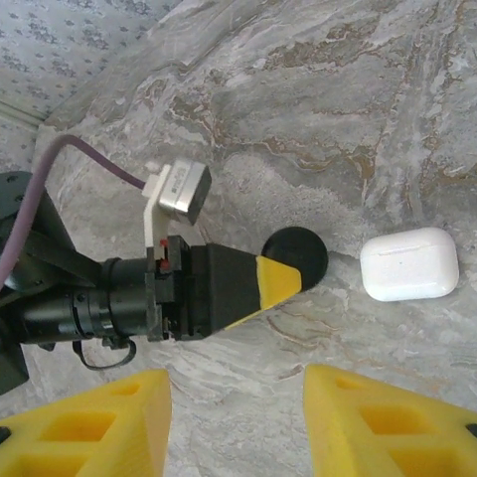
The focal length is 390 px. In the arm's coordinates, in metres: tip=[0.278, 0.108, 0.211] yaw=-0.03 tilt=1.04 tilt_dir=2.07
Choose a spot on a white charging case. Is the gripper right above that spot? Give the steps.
White charging case: pixel (408, 263)
Going straight down, the gripper lands at: (451, 386)
Offset right in the image ≈ -0.005 m
Offset up in the image ≈ 0.073 m
Image right, in the arm's axes = (cos(yaw), sin(yaw)) = (cos(-0.03), sin(-0.03)) = (1.000, -0.030)
Image up, in the arm's axes = (-sin(yaw), cos(yaw)) = (0.030, 1.000)
Move = offset right × image right + offset up × image up = -0.005 × (1.000, -0.030) + 0.073 × (0.030, 1.000) = (-0.003, 0.073) m
Goal = tip + move = (0.278, 0.108) + (-0.003, 0.073) = (0.275, 0.181) m
Length of the move = √((-0.003)² + 0.073²) = 0.073 m
Lined up (within 0.02 m)? 0.073 ≥ 0.02, so no
